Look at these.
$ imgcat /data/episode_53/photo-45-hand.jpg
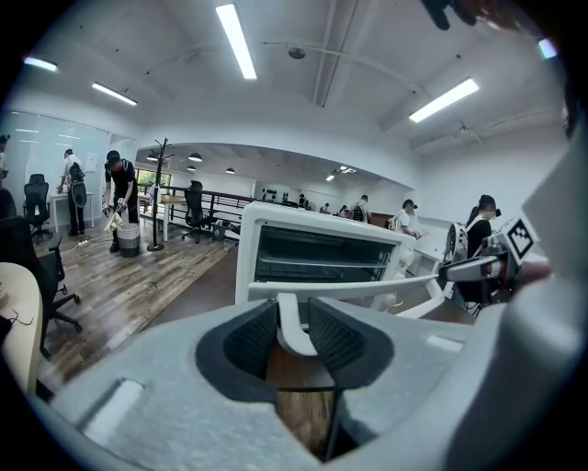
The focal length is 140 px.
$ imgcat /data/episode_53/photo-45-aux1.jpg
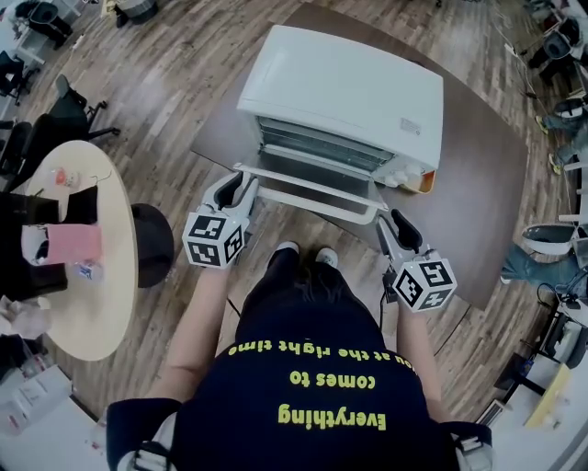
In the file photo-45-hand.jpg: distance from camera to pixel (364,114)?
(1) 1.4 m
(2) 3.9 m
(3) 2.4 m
3
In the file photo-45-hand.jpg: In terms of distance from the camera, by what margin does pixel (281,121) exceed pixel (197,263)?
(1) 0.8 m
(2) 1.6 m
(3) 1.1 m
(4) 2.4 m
1
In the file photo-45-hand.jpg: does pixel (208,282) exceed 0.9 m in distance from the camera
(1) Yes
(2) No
2
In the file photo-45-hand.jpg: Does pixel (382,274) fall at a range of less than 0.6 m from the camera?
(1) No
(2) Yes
2
